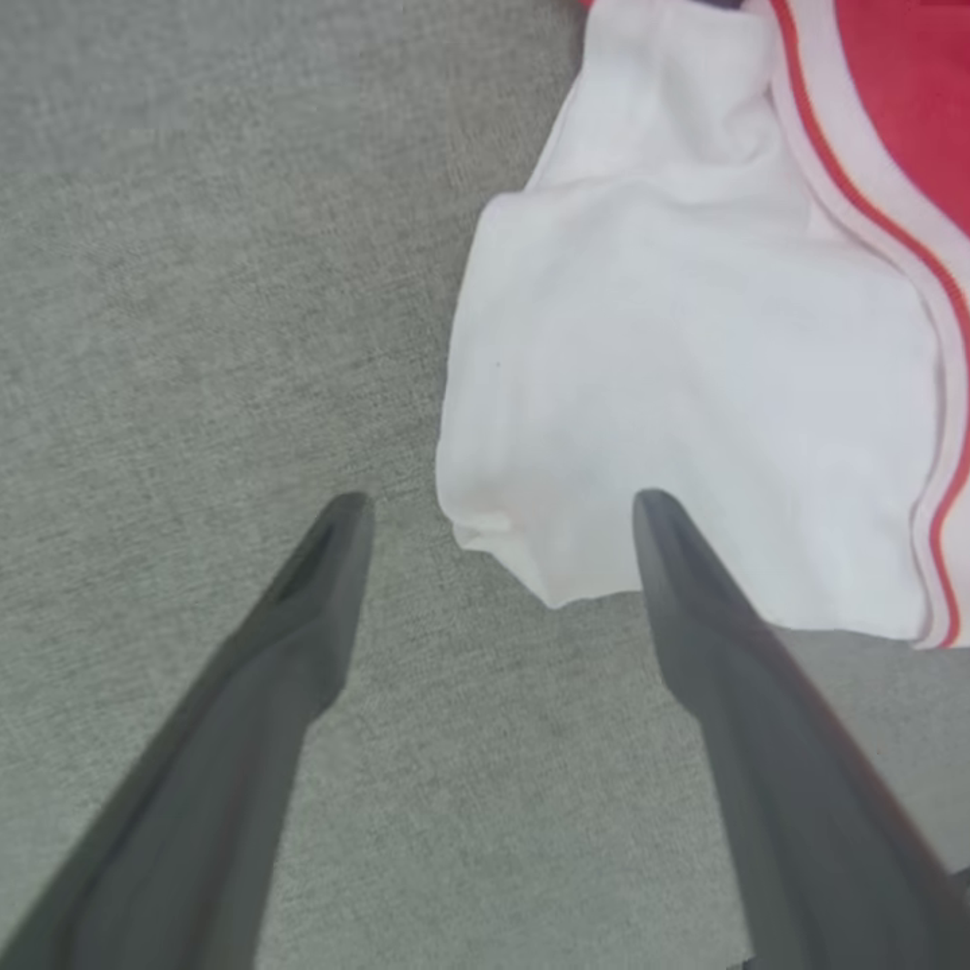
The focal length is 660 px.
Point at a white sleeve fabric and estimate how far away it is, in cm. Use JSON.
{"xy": [697, 359], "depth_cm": 14.7}
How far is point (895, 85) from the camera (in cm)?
13.9
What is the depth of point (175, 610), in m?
0.152
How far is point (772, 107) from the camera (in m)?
0.143
